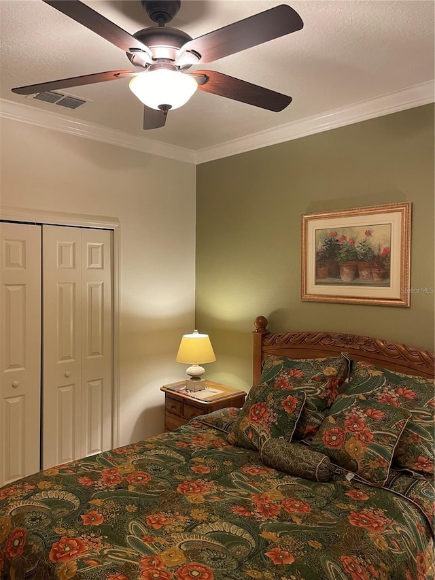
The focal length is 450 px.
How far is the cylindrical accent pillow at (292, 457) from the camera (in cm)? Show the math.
Edges: (260, 448), (333, 471)
True span ≈ 36.6 cm
Apparent span = √((333 - 260)² + (471 - 448)²) = 77 px
Depth = focal length · true span / apparent span = 450 · 36.6 / 77 = 213.9 cm
